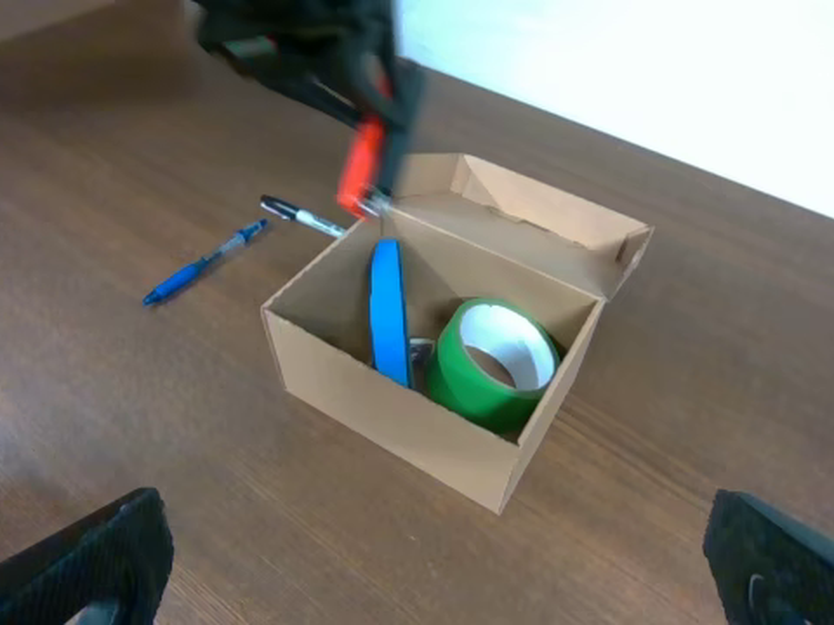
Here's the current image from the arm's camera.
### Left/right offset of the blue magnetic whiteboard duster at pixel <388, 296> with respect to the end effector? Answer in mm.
Left 41 mm

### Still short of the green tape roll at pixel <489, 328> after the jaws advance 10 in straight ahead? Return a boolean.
True

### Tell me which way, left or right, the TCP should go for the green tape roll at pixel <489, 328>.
Right

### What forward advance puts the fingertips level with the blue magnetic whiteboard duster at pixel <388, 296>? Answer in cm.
About 30.1 cm

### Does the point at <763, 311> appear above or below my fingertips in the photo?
Above

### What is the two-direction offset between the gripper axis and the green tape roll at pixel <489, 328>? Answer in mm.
Right 34 mm, down 126 mm

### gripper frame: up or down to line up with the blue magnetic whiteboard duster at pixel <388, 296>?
Down

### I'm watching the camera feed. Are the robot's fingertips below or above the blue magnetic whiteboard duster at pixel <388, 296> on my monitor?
Below

